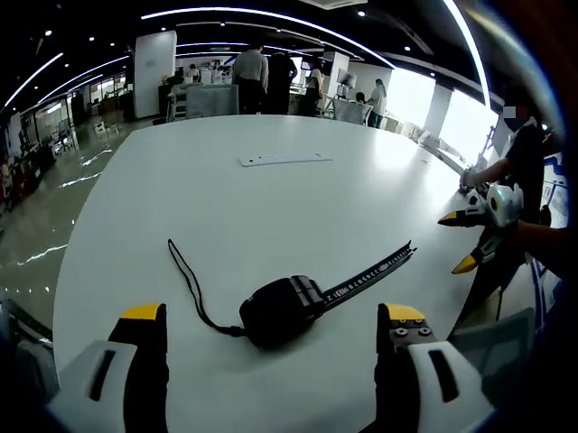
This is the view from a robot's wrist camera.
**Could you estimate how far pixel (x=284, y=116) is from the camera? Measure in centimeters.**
100.1

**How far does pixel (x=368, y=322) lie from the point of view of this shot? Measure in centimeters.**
21.7

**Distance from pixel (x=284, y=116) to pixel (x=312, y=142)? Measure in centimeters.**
43.6

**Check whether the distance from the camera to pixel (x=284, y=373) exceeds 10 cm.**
Yep

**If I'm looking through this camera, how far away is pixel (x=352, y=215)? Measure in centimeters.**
39.1

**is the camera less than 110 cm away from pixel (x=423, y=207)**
Yep

